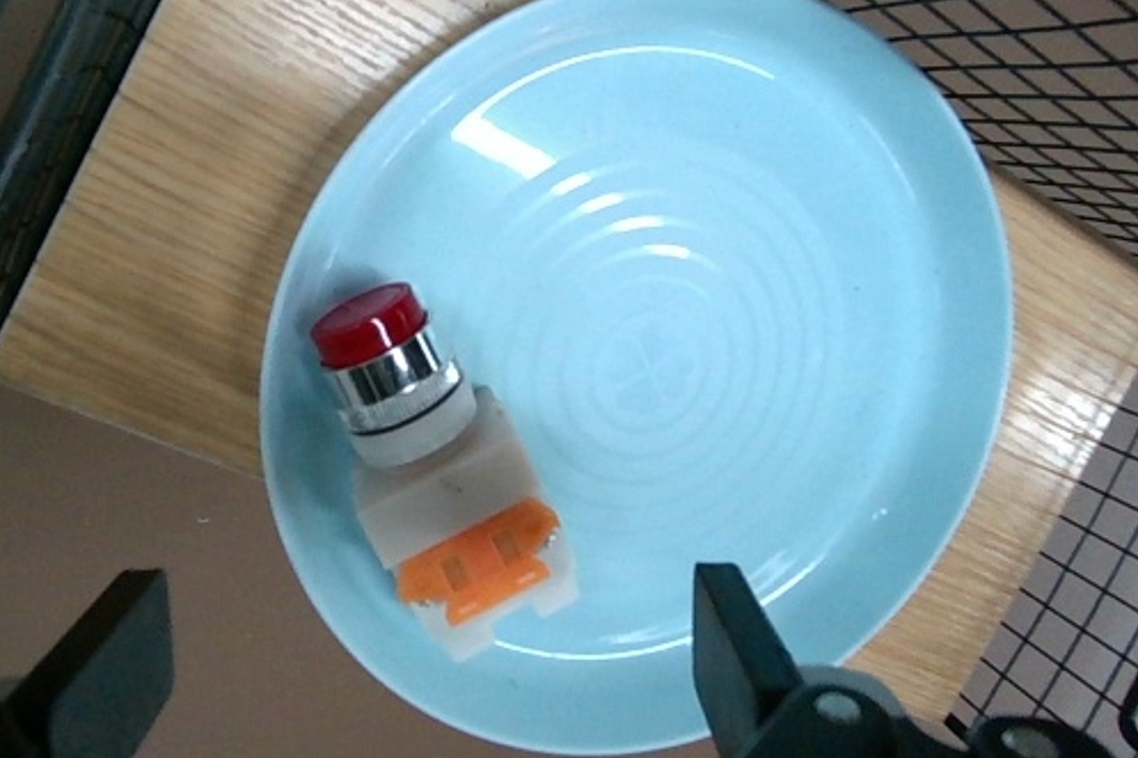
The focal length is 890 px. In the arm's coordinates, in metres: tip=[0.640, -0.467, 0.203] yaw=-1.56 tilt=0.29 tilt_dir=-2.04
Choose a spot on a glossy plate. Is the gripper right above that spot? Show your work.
Glossy plate: pixel (715, 356)
Where the gripper would land: (420, 540)
Offset right in the image ≈ 0.082 m
Offset up in the image ≈ 0.021 m
Image right, in the arm's axes = (cos(yaw), sin(yaw)) = (cos(-1.56), sin(-1.56)) = (0.011, -1.000)
Image up, in the arm's axes = (-sin(yaw), cos(yaw)) = (1.000, 0.011)
Move = offset right × image right + offset up × image up = 0.082 × (0.011, -1.000) + 0.021 × (1.000, 0.011) = (0.022, -0.082) m
New position = tip + move = (0.640, -0.467) + (0.022, -0.082) = (0.662, -0.549) m
Distance to move = √(0.022² + (-0.082)²) = 0.085 m
Lined up (within 0.02 m)? 0.085 ≥ 0.02, so no
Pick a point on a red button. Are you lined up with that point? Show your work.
Red button: pixel (431, 459)
Where the gripper would land: (420, 540)
Offset right in the image ≈ 0.004 m
Offset up in the image ≈ 0.015 m
Image right, in the arm's axes = (cos(yaw), sin(yaw)) = (cos(-1.56), sin(-1.56)) = (0.011, -1.000)
Image up, in the arm's axes = (-sin(yaw), cos(yaw)) = (1.000, 0.011)
Move = offset right × image right + offset up × image up = 0.004 × (0.011, -1.000) + 0.015 × (1.000, 0.011) = (0.015, -0.004) m
New position = tip + move = (0.640, -0.467) + (0.015, -0.004) = (0.655, -0.471) m
Distance to move = √(0.015² + (-0.004)²) = 0.016 m
Lined up (within 0.02 m)? 0.016 < 0.02, so yes
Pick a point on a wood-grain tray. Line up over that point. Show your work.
Wood-grain tray: pixel (211, 129)
Where the gripper would land: (420, 540)
Offset right in the image ≈ -0.035 m
Offset up in the image ≈ 0.082 m
Image right, in the arm's axes = (cos(yaw), sin(yaw)) = (cos(-1.56), sin(-1.56)) = (0.011, -1.000)
Image up, in the arm's axes = (-sin(yaw), cos(yaw)) = (1.000, 0.011)
Move = offset right × image right + offset up × image up = -0.035 × (0.011, -1.000) + 0.082 × (1.000, 0.011) = (0.082, 0.036) m
New position = tip + move = (0.640, -0.467) + (0.082, 0.036) = (0.722, -0.431) m
Distance to move = √(0.082² + 0.036²) = 0.090 m
Lined up before moving (within 0.02 m)? 0.090 ≥ 0.02, so no
